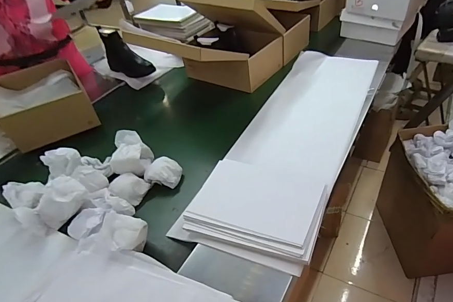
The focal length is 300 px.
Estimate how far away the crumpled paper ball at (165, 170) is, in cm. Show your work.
Endpoints: (146, 169), (181, 178)
Real size ~ 10.2 cm
Size in the image = sqrt((181 - 146)**2 + (178 - 169)**2) = 36 px
Distance from the camera = focal length * real size / size in the image = 300 * 10.2 / 36 = 85.0 cm
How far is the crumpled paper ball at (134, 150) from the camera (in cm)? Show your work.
Endpoints: (131, 130), (131, 173)
Real size ~ 12.5 cm
Size in the image = 173 - 130 = 43 px
Distance from the camera = focal length * real size / size in the image = 300 * 12.5 / 43 = 87.2 cm
